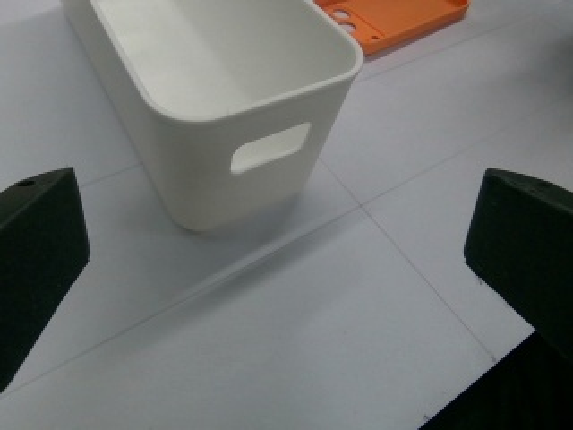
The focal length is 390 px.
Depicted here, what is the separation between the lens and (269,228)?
0.226m

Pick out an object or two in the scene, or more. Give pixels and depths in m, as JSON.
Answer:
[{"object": "bin", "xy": [219, 99], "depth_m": 0.274}]

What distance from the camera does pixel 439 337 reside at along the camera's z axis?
20.7 cm

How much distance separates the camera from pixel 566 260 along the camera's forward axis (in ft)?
0.233

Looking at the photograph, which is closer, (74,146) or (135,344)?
(135,344)

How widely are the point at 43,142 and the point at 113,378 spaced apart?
0.509 ft

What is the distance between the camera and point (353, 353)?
0.640ft

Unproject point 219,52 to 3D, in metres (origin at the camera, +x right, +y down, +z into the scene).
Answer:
(-0.052, -0.124, 0.294)

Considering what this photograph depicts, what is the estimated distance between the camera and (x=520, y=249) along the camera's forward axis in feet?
0.262

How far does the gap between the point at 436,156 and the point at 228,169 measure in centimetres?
17.0

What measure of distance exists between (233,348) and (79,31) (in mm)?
241

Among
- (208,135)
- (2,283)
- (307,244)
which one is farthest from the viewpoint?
(307,244)

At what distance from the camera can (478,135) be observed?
0.298m

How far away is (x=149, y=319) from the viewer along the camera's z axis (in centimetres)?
18.6

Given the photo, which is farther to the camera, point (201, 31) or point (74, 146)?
point (201, 31)

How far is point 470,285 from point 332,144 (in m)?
0.121

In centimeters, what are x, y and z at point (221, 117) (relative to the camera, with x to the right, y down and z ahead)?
(-2.4, -3.5, 13.8)

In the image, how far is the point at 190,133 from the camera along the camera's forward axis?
140mm
